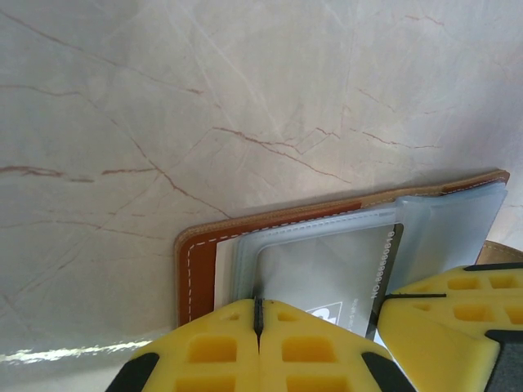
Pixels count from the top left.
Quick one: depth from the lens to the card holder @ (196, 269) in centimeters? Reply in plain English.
Estimated at 7.9 cm.

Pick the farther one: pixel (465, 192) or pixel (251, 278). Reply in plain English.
Pixel (465, 192) is the more distant one.

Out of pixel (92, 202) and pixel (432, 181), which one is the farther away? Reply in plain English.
I'd go with pixel (432, 181).

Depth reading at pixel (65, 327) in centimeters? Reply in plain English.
Approximately 7.0 cm.

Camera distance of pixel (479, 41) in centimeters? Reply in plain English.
I'd estimate 10.1 cm.

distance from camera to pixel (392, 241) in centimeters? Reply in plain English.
11.0 cm or so.

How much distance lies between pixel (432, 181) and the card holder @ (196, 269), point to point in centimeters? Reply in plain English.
approx 9.7 cm

